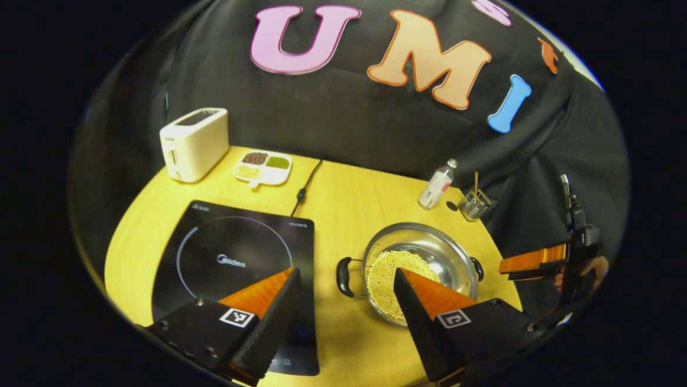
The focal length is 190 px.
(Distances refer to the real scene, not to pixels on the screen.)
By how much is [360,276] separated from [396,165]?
43.1cm

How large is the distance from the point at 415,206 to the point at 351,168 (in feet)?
0.80

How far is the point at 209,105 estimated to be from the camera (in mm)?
428

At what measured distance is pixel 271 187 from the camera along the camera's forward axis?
1.523 ft

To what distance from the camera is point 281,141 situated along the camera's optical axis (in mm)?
545

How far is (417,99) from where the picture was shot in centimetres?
43.0

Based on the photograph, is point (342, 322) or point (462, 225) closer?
point (342, 322)

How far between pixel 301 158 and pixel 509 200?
90.7 centimetres

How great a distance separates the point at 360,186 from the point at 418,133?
25.5cm

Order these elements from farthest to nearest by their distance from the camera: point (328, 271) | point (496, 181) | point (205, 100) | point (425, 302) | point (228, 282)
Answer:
point (496, 181) > point (205, 100) > point (328, 271) > point (228, 282) > point (425, 302)

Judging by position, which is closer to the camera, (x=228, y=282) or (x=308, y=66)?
(x=228, y=282)

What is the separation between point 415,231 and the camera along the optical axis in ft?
1.17

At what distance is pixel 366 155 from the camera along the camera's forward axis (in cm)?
58.2

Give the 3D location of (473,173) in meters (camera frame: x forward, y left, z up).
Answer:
(0.618, -0.514, 0.090)

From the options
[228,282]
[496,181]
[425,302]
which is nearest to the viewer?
[425,302]

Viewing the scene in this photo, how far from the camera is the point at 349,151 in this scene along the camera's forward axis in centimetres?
57.0

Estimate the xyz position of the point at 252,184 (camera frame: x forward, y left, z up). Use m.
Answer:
(0.439, 0.231, 0.024)

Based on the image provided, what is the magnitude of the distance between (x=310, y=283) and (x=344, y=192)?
30.9 centimetres

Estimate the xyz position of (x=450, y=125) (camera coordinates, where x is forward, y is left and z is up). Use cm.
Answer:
(48.2, -32.9, 23.8)

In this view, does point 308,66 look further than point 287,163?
No

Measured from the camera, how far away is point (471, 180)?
0.65m

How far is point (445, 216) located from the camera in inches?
20.10

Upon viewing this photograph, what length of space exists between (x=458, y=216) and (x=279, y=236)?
20.88 inches
